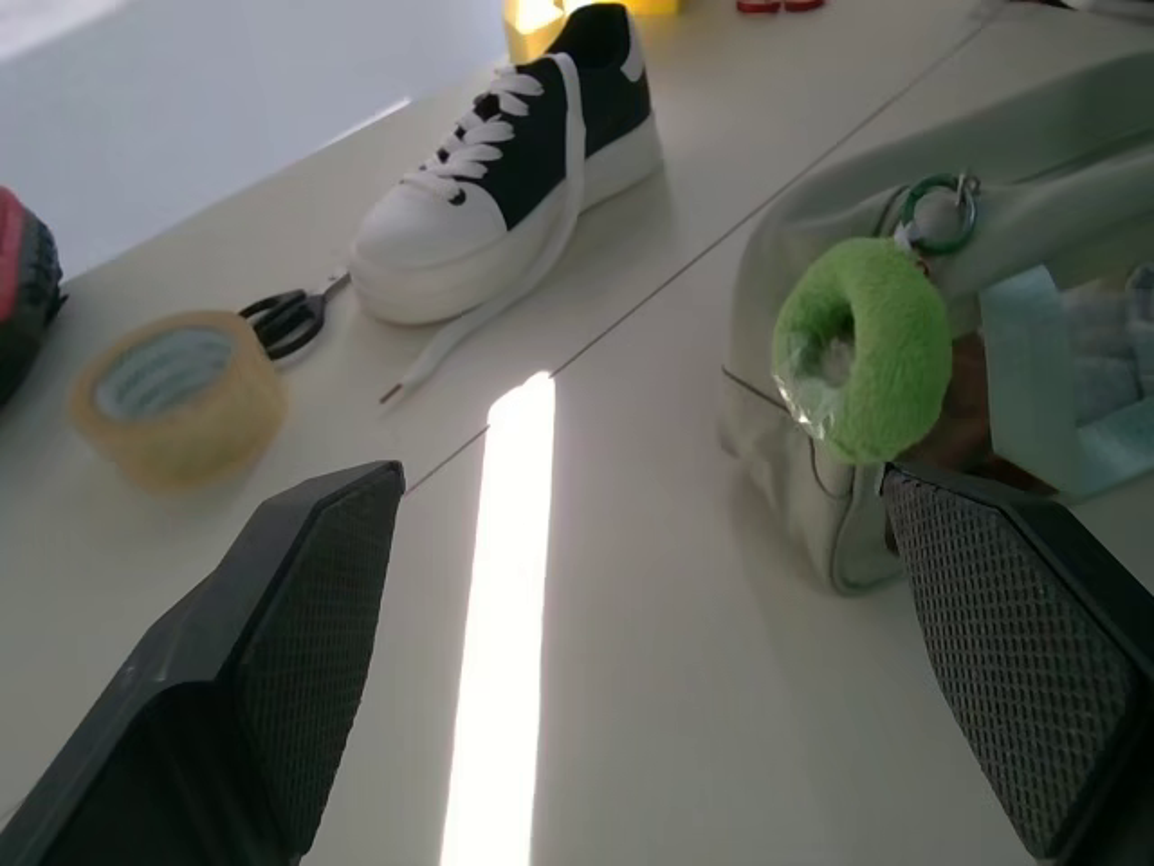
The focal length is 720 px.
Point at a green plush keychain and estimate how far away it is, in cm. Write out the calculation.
Location: (862, 347)
Edge pixels: (787, 300), (949, 325)
Size in the image = sqrt((949 - 787)**2 + (325 - 300)**2) = 164 px
Real size ~ 4.7 cm
Distance = focal length * real size / size in the image = 720 * 4.7 / 164 = 20.6 cm
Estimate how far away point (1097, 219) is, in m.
0.21
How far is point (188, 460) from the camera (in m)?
0.39
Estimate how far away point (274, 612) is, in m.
0.06
